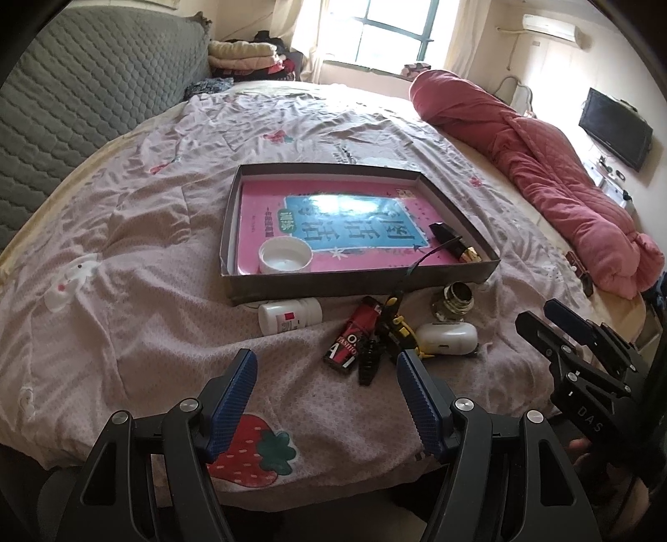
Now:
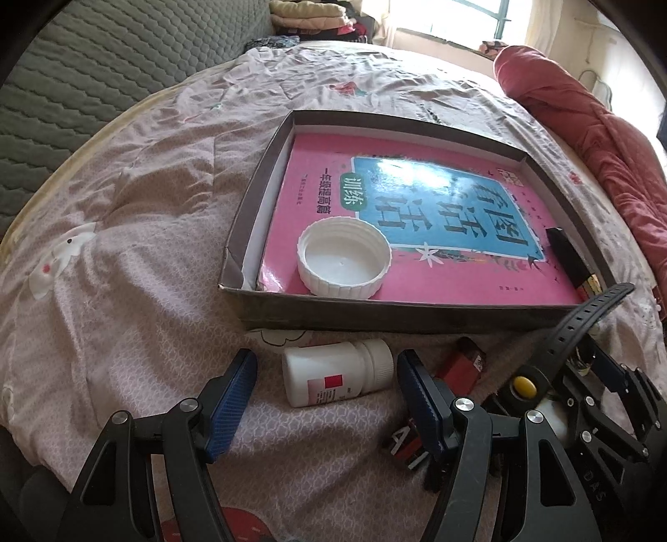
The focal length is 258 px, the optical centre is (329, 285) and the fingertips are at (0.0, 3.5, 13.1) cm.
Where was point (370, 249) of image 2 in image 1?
[300, 253]
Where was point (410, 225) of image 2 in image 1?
[325, 238]
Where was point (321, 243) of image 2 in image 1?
[272, 252]
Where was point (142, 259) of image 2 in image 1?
[152, 273]
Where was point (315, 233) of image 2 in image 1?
[267, 247]
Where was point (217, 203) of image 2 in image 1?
[197, 235]
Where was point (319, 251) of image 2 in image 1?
[271, 256]
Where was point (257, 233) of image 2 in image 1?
[231, 250]
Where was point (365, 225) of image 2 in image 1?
[297, 240]
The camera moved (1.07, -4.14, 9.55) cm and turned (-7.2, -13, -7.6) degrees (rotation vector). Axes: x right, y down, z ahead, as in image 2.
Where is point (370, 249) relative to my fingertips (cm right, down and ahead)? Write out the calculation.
Match in image 1: (300, 253)
Lens distortion: small
With the camera's turn undone = (300, 253) rotated by (7.2, 13, 7.6) degrees = (366, 219)
Parallax in y = 219 − 249 = -30 px
Pixels from centre = 219 − 285 = -66 px
Depth = (focal length × move down − pixels from centre × move ahead) ÷ parallax = (258 × (-4.14) − (-66) × 9.55) ÷ (-30) = (-1068.12 − (-630.3)) ÷ (-30) = -437.82 ÷ (-30) = 14.6 cm
Right of the camera = (x − centre x) × depth ÷ focal length = (370 − 329) × 14.6 ÷ 258 = 2.3 cm
Down from the camera = (y − centre y) × depth ÷ focal length = (249 − 285) × 14.6 ÷ 258 = -2.0 cm
From the fingertips = (right, down, depth) − fingertips = (2.3, -2.0, 14.6) − (0.0, 3.5, 13.1) = (2.3, -5.5, 1.5) cm
Between the fingers? no
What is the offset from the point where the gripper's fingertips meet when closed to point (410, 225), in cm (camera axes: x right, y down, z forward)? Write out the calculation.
Match in image 1: (325, 238)
Lens distortion: small
With the camera's turn undone = (325, 238) rotated by (7.2, 13, 7.6) degrees = (394, 206)
Parallax in y = 206 − 225 = -19 px
Pixels from centre = 206 − 285 = -79 px
Depth = (focal length × move down − pixels from centre × move ahead) ÷ parallax = (258 × (-4.14) − (-79) × 9.55) ÷ (-19) = (-1068.12 − (-754.45)) ÷ (-19) = -313.67 ÷ (-19) = 16.5 cm
Right of the camera ≈ 5.5 cm
Down from the camera ≈ -4.1 cm
From the fingertips = (right, down, depth) − fingertips = (5.5, -4.1, 16.5) − (0.0, 3.5, 13.1) = (5.5, -7.6, 3.4) cm
Between the fingers? no
